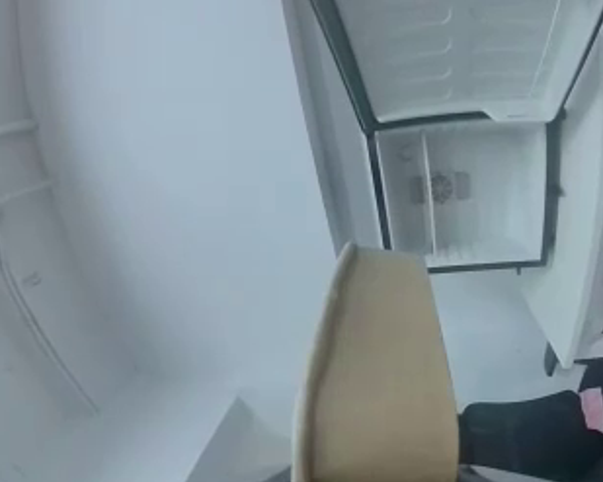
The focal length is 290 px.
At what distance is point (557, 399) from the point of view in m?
0.838

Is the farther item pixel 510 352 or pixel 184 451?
pixel 184 451

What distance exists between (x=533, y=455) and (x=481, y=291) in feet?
2.546

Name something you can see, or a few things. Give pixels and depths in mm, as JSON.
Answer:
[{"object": "fridge", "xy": [463, 192], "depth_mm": 879}, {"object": "container", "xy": [375, 395], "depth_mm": 88}]

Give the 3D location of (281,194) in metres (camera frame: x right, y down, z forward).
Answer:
(-0.078, -0.185, 1.229)

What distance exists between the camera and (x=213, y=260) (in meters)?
1.457

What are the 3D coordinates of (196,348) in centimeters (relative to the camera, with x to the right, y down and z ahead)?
(-65.7, 60.6, 172.0)

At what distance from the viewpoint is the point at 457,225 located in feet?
2.996

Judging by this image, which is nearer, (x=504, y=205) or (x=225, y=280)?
(x=504, y=205)

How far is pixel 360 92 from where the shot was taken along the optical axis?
612 mm

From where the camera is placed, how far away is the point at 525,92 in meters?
0.497

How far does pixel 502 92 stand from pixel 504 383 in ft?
3.960

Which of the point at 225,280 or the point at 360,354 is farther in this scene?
the point at 225,280

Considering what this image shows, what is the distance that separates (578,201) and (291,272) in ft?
3.530

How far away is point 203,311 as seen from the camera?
1.589 metres

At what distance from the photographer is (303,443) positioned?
8.4 cm

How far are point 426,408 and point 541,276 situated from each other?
95.3 cm

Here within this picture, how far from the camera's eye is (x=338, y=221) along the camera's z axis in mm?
1296
